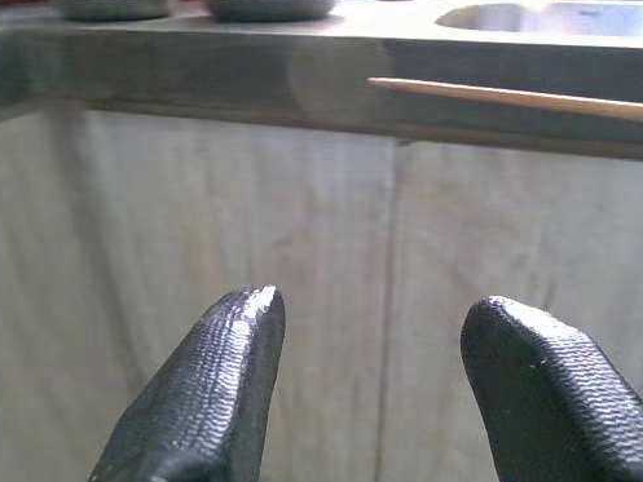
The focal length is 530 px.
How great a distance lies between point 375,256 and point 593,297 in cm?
23.4

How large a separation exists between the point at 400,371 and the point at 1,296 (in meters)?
0.480

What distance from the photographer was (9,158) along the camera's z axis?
58.2 cm

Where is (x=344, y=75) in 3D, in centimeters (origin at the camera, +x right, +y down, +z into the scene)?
(2.2, -15.6, 50.4)

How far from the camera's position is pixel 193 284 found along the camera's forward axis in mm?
746

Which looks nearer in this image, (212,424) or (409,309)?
(212,424)

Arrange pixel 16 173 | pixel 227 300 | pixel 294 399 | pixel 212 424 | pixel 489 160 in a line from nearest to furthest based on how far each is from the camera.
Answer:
pixel 212 424
pixel 227 300
pixel 489 160
pixel 16 173
pixel 294 399

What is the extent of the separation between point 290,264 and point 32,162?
1.034 ft

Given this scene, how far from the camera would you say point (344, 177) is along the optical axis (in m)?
0.572

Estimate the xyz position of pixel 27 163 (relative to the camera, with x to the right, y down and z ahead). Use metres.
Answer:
(-0.329, -0.087, 0.603)

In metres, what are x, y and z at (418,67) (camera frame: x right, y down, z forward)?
(0.087, -0.155, 0.475)

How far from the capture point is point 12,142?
1.908 ft

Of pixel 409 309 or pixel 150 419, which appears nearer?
pixel 150 419

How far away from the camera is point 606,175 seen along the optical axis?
46.9 centimetres

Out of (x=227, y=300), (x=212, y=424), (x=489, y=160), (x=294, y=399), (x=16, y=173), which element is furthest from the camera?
(x=294, y=399)

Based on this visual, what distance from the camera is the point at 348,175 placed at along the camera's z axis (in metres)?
0.570

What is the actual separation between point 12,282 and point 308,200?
348mm

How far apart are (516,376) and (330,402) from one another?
2.355ft

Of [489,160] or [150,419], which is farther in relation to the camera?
[489,160]

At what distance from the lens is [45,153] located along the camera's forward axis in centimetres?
62.2

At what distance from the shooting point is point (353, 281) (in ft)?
2.088

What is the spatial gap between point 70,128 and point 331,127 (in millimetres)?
330

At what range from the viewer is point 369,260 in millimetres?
613
